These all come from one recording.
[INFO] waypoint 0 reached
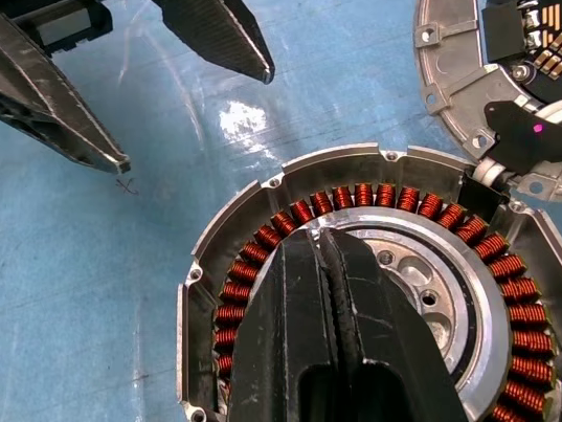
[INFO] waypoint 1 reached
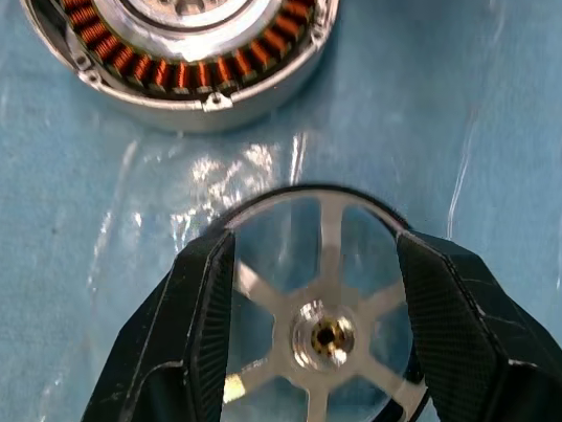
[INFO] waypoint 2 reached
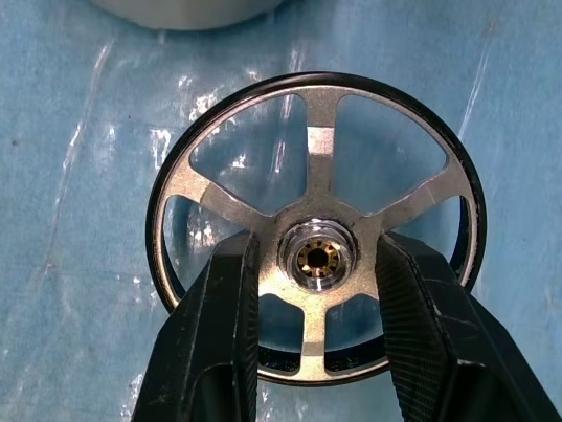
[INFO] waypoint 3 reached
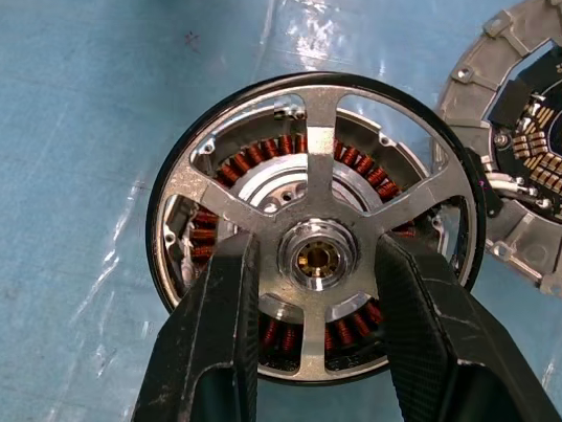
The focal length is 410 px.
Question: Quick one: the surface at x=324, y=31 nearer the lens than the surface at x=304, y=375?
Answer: no

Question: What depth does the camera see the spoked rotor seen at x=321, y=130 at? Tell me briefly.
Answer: About 9.5 centimetres from the camera.

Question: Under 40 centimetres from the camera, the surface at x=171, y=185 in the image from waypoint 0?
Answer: yes

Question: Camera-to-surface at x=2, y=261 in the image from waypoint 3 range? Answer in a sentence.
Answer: That's 15.2 centimetres.

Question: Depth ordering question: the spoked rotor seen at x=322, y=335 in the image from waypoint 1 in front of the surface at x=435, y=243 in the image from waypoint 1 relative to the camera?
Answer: no

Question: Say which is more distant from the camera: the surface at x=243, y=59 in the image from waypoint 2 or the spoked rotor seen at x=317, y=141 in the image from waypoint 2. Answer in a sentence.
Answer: The surface at x=243, y=59 in the image from waypoint 2 is further.

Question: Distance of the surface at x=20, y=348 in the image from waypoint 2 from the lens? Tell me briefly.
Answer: Depth: 11.8 centimetres.

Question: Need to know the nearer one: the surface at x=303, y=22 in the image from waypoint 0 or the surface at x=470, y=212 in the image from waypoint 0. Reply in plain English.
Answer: The surface at x=470, y=212 in the image from waypoint 0, I think.

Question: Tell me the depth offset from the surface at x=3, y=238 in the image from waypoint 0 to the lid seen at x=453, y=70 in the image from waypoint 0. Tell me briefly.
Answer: Approximately -5.1 centimetres.

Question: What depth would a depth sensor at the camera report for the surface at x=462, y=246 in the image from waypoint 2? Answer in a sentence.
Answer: The depth is 10.1 centimetres.

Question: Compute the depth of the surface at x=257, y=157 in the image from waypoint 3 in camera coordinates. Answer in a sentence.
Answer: That's 13.1 centimetres.

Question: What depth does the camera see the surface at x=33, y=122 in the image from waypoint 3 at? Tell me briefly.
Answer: Estimated at 17.2 centimetres.

